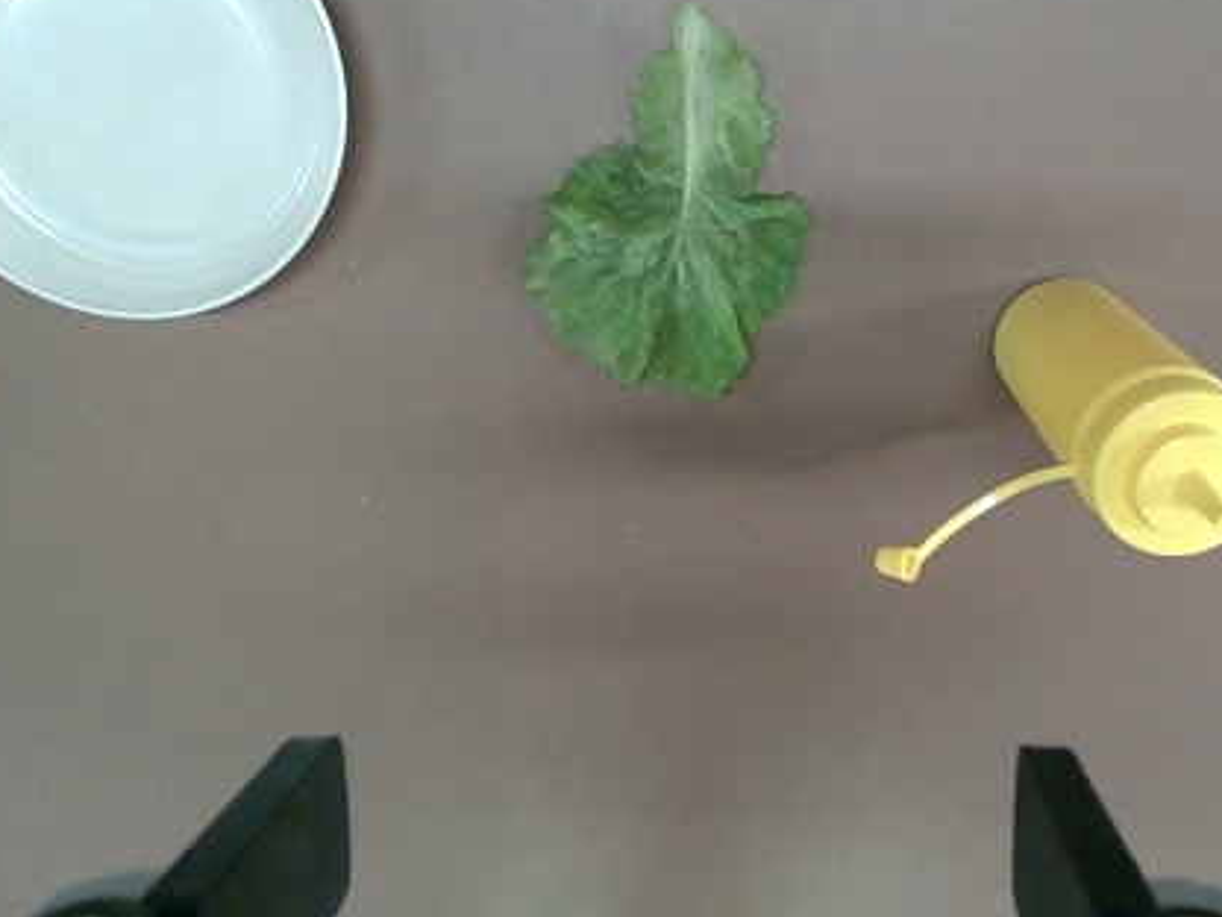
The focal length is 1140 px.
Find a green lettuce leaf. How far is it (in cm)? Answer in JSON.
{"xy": [665, 260], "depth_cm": 50.9}
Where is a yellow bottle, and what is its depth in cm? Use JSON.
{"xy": [1155, 442], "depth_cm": 37.5}
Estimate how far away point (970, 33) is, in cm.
49.9
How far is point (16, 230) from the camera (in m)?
0.504
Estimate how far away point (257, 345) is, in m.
0.535
